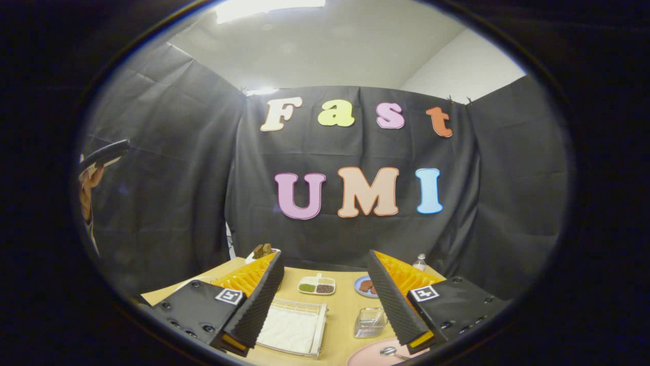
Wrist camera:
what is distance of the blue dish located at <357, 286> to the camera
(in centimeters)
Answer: approximately 57.8 centimeters
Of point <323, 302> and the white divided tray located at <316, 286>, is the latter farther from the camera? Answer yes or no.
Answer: yes
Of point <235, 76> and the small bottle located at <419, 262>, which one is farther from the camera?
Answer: point <235, 76>
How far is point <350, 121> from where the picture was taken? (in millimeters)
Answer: approximately 969 millimeters
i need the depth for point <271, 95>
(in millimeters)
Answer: approximately 1084 millimeters
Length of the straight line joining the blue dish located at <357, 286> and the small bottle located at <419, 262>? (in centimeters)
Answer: approximately 28.8 centimeters
